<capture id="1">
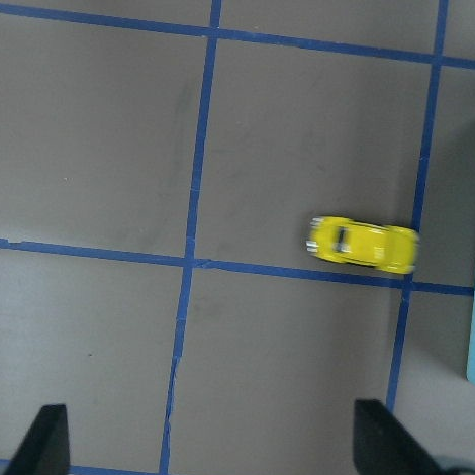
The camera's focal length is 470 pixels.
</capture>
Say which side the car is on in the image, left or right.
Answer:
right
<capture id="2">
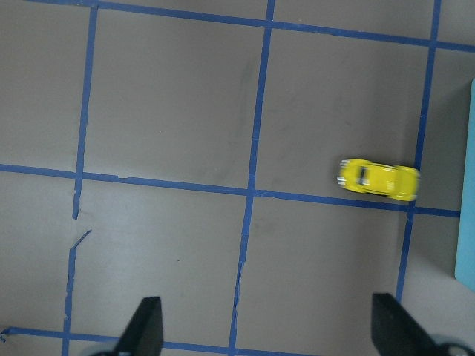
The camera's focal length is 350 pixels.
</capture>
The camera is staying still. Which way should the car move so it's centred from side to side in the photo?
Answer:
left
